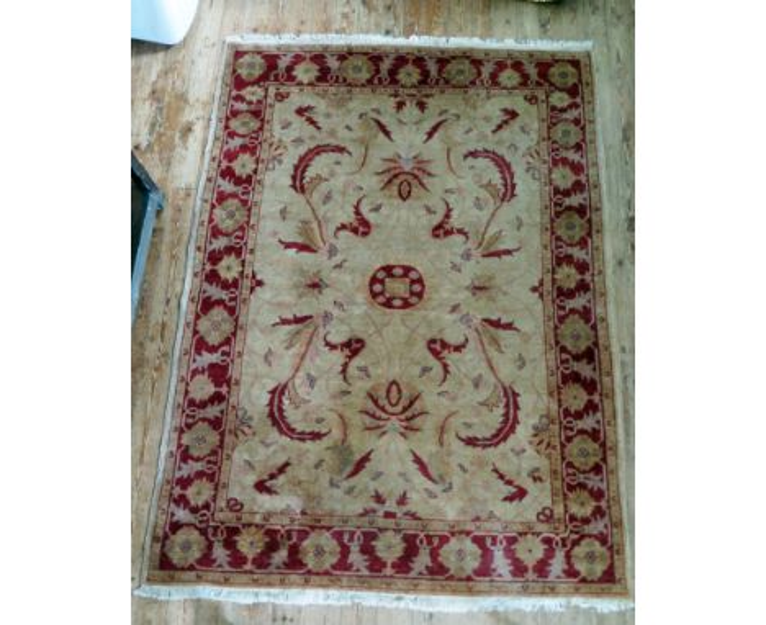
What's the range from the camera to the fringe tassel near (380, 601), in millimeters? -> Somewhere near 4019 millimeters.
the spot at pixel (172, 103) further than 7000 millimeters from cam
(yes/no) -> No
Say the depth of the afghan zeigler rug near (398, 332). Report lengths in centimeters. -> The afghan zeigler rug near (398, 332) sits about 442.7 centimeters away.
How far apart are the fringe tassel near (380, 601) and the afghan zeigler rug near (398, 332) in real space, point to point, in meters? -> ~1.037 meters
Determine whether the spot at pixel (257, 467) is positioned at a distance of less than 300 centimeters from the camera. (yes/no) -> No
